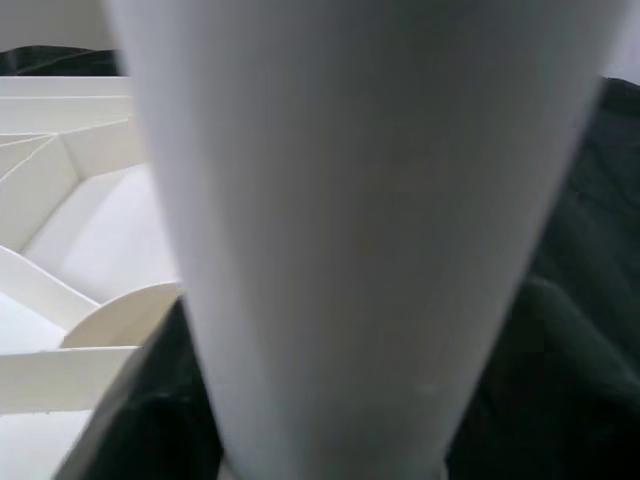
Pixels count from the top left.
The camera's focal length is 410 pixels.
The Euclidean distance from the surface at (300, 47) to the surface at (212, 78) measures 1 cm.
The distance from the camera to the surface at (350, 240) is 5 cm.
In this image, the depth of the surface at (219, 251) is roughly 6 cm.
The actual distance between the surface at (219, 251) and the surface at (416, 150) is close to 3 cm.
